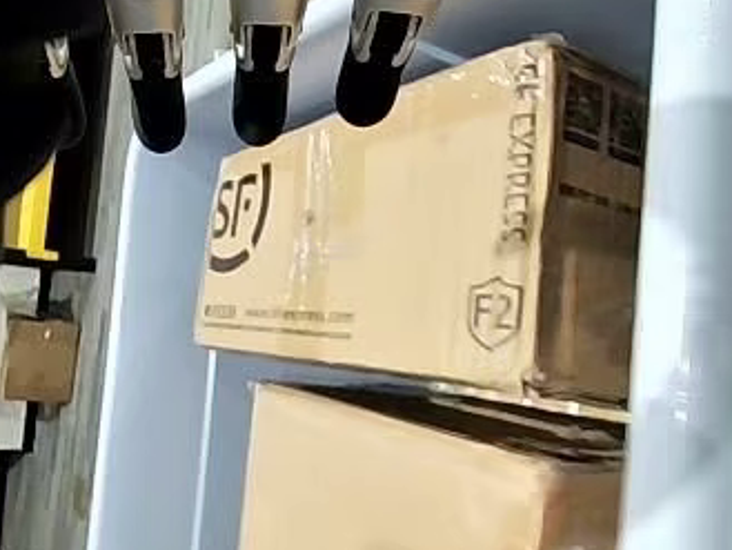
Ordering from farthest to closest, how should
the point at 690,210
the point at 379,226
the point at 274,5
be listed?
the point at 379,226 > the point at 690,210 > the point at 274,5

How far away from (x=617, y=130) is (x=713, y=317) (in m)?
0.122

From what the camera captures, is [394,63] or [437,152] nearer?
[394,63]

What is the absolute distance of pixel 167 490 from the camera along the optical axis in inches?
19.57

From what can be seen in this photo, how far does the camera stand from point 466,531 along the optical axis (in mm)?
325

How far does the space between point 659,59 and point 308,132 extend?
0.698 feet

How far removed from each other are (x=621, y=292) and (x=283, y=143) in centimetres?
19.2

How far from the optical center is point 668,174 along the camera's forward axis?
186 millimetres

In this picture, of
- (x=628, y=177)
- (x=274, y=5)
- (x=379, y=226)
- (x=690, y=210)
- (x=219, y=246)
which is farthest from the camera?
(x=219, y=246)

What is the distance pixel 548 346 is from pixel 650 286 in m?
0.081

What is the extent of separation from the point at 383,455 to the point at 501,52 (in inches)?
7.95

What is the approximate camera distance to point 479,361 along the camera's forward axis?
0.278 m

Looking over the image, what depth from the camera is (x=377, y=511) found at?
37.1 cm

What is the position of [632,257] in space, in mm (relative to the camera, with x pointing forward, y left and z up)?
(291, -98, 7)

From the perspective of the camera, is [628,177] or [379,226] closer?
[628,177]

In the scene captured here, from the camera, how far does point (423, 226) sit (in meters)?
0.305

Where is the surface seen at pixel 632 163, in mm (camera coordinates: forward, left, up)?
(290, -98, 42)

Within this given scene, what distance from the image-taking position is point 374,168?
331 mm

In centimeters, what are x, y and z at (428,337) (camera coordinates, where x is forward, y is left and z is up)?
(29.6, -2.4, -2.5)

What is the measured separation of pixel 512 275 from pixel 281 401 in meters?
0.219

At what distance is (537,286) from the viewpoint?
0.263 m

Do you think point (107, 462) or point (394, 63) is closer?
point (394, 63)

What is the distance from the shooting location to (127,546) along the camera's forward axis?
18.96 inches
